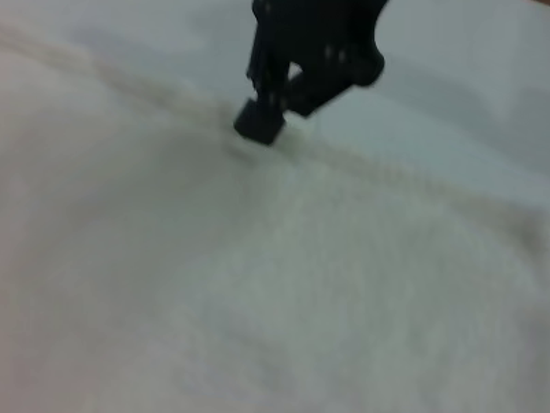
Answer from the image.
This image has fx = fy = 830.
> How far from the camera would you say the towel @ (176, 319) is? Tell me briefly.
346 mm.
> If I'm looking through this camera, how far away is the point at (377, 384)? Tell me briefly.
Maybe 345 mm.
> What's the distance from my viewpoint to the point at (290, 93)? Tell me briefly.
Its depth is about 425 mm.
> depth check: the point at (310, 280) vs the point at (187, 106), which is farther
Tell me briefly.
I think the point at (187, 106).
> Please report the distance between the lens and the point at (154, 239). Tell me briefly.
It's 382 mm away.
